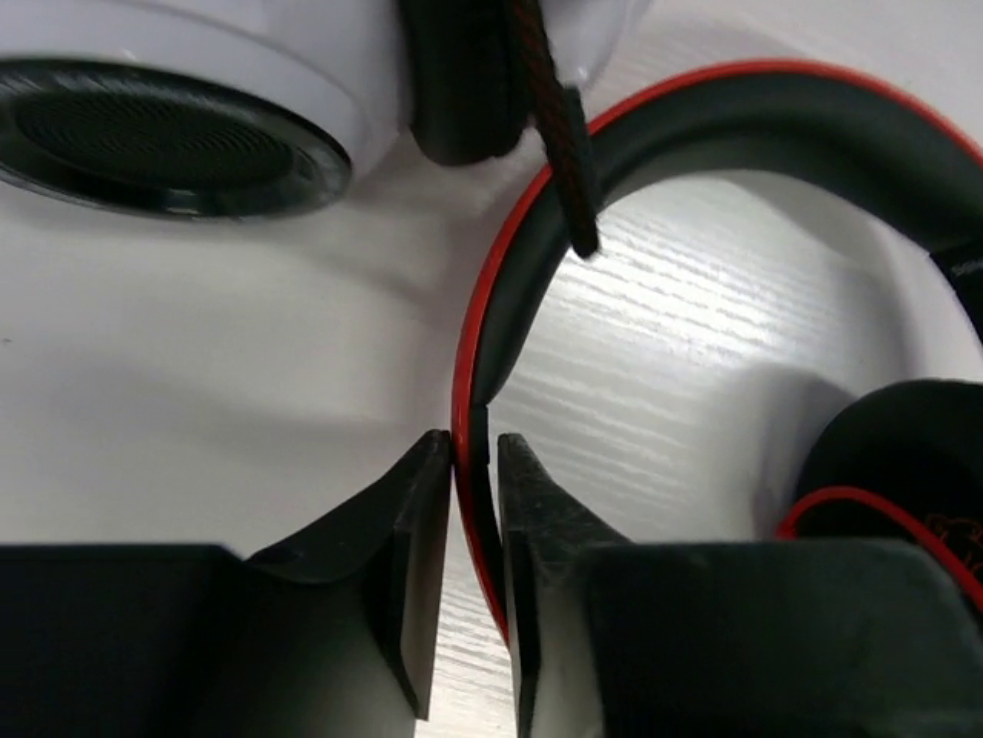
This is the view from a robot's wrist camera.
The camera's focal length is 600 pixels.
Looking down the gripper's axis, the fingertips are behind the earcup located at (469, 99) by 2.3 cm.
